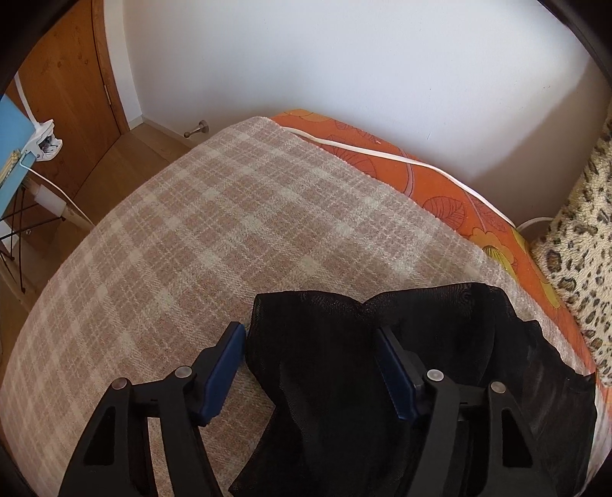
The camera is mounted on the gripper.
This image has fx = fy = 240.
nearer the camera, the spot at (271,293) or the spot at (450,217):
the spot at (271,293)
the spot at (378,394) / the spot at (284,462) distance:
5cm
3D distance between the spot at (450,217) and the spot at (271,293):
17cm
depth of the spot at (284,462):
8cm
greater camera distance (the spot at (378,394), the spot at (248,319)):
the spot at (248,319)
